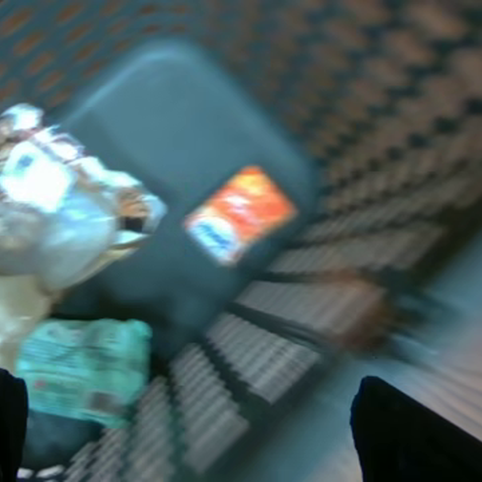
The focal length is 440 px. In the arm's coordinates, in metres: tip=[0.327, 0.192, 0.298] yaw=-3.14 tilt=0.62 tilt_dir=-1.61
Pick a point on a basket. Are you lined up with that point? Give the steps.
Basket: at (400, 106)
Going straight down, the gripper lands at: (175, 336)
Error right in the image ≈ 0.132 m
Error up in the image ≈ 0.143 m
Image right, in the arm's axes = (cos(yaw), sin(yaw)) = (cos(-3.14), sin(-3.14)) = (-1.000, -0.002)
Image up, in the arm's axes = (-sin(yaw), cos(yaw)) = (0.002, -1.000)
Move = error right × image right + error up × image up = 0.132 × (-1.000, -0.002) + 0.143 × (0.002, -1.000) = (-0.132, -0.143) m
New position = tip + move = (0.327, 0.192) + (-0.132, -0.143) = (0.195, 0.049) m
Length of the move = √((-0.132)² + (-0.143)²) = 0.195 m
Lined up (within 0.02 m)? 0.195 ≥ 0.02, so no
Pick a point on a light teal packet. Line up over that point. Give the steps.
Light teal packet: at (82, 363)
Going straight down, the gripper lands at: (175, 336)
Error right in the image ≈ -0.069 m
Error up in the image ≈ -0.020 m
Image right, in the arm's axes = (cos(yaw), sin(yaw)) = (cos(-3.14), sin(-3.14)) = (-1.000, -0.002)
Image up, in the arm's axes = (-sin(yaw), cos(yaw)) = (0.002, -1.000)
Move = error right × image right + error up × image up = -0.069 × (-1.000, -0.002) + (-0.020) × (0.002, -1.000) = (0.069, 0.020) m
New position = tip + move = (0.327, 0.192) + (0.069, 0.020) = (0.396, 0.212) m
Length of the move = √(0.069² + 0.020²) = 0.072 m
Lined up before moving (within 0.02 m)? 0.072 ≥ 0.02, so no
